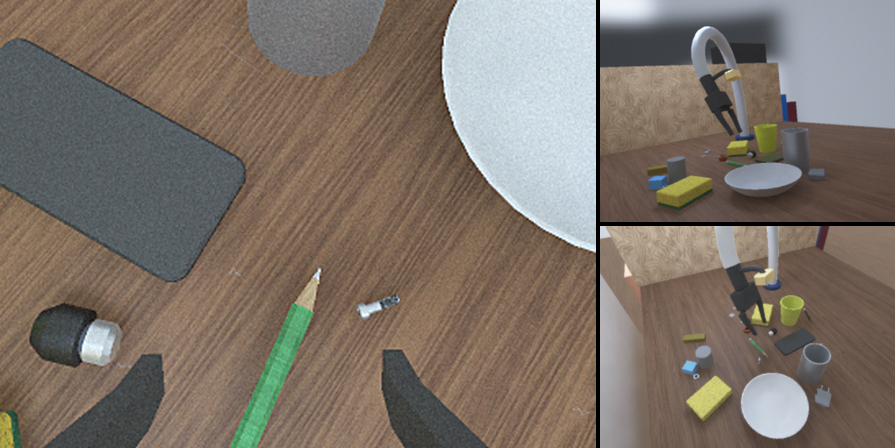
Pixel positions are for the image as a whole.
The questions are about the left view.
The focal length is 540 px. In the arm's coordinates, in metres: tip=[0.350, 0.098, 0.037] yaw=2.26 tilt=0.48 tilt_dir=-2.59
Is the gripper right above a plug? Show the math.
Plug: at (74, 336)
Going straight down, the gripper lands at: (271, 358)
Offset right in the image ≈ -0.082 m
Offset up in the image ≈ 0.011 m
Image right, in the arm's axes = (cos(yaw), sin(yaw)) = (cos(2.26), sin(2.26)) = (-0.636, 0.772)
Image up, in the arm's axes = (-sin(yaw), cos(yaw)) = (-0.772, -0.636)
Move = offset right × image right + offset up × image up = -0.082 × (-0.636, 0.772) + 0.011 × (-0.772, -0.636) = (0.044, -0.070) m
Goal = tip + move = (0.350, 0.098) + (0.044, -0.070) = (0.394, 0.028) m
Length of the move = √(0.044² + (-0.070)²) = 0.083 m
Lined up (within 0.02 m)? 0.083 ≥ 0.02, so no
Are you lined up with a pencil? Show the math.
Pencil: at (268, 391)
Going straight down, the gripper lands at: (271, 358)
Offset right in the image ≈ -0.001 m
Offset up in the image ≈ -0.014 m
Image right, in the arm's axes = (cos(yaw), sin(yaw)) = (cos(2.26), sin(2.26)) = (-0.636, 0.772)
Image up, in the arm's axes = (-sin(yaw), cos(yaw)) = (-0.772, -0.636)
Move = offset right × image right + offset up × image up = -0.001 × (-0.636, 0.772) + (-0.014) × (-0.772, -0.636) = (0.011, 0.008) m
Goal = tip + move = (0.350, 0.098) + (0.011, 0.008) = (0.361, 0.106) m
Length of the move = √(0.011² + 0.008²) = 0.014 m
Lined up (within 0.02 m)? 0.014 < 0.02, so yes
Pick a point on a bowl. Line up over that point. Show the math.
Bowl: at (595, 92)
Going straight down, the gripper lands at: (271, 358)
Offset right in the image ≈ 0.179 m
Offset up in the image ≈ 0.134 m
Image right, in the arm's axes = (cos(yaw), sin(yaw)) = (cos(2.26), sin(2.26)) = (-0.636, 0.772)
Image up, in the arm's axes = (-sin(yaw), cos(yaw)) = (-0.772, -0.636)
Move = offset right × image right + offset up × image up = 0.179 × (-0.636, 0.772) + 0.134 × (-0.772, -0.636) = (-0.217, 0.053) m
Goal = tip + move = (0.350, 0.098) + (-0.217, 0.053) = (0.133, 0.151) m
Length of the move = √((-0.217)² + 0.053²) = 0.223 m
Already lined up (within 0.02 m)? 0.223 ≥ 0.02, so no
